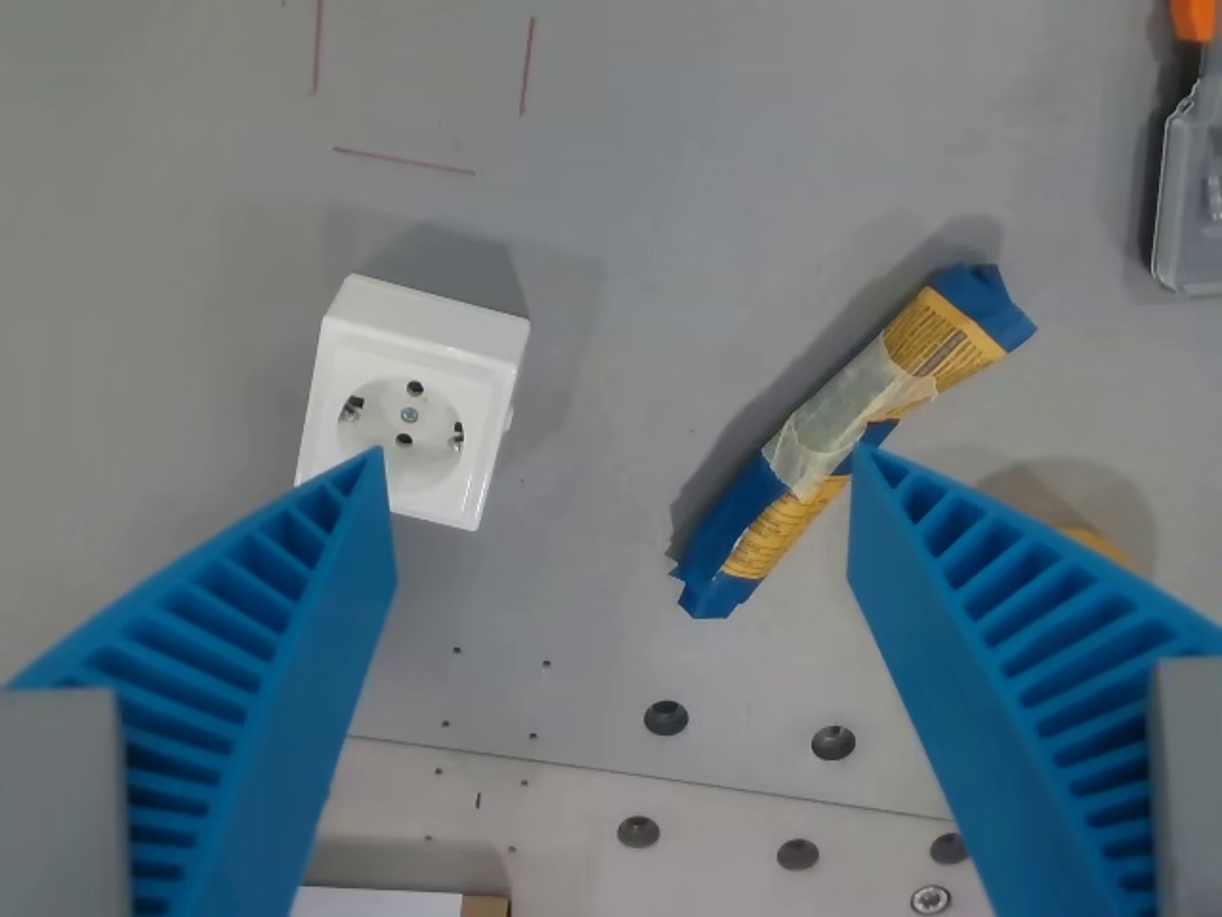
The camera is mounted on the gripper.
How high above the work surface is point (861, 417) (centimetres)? about 3.7 centimeters
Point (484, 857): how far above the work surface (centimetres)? about 0.0 centimeters
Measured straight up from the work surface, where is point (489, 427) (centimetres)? about 5.1 centimeters
